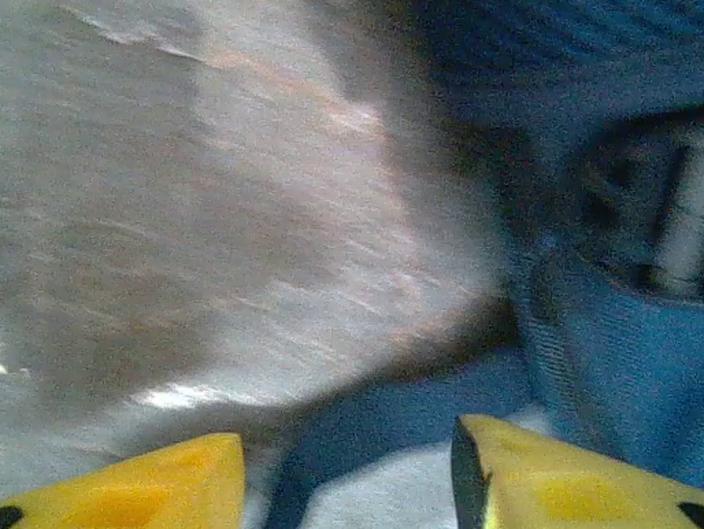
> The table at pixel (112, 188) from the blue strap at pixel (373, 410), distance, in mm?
~75mm
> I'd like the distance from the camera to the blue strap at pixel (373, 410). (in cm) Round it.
About 13cm from the camera.
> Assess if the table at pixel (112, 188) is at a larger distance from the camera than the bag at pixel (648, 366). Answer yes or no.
No
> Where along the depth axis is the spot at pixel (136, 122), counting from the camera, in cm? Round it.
Somewhere near 9cm.
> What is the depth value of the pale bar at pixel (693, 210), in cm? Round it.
About 9cm from the camera.
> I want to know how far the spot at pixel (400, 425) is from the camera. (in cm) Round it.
About 13cm.
